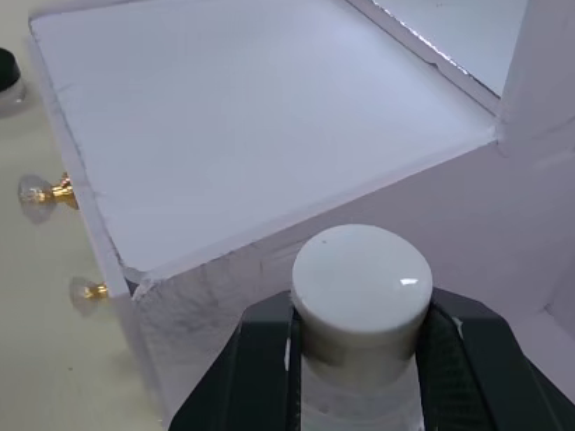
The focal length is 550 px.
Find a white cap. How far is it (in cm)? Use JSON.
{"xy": [360, 288], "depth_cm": 9.2}
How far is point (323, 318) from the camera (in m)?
0.088
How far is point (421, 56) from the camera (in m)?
0.202
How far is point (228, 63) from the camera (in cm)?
20.5
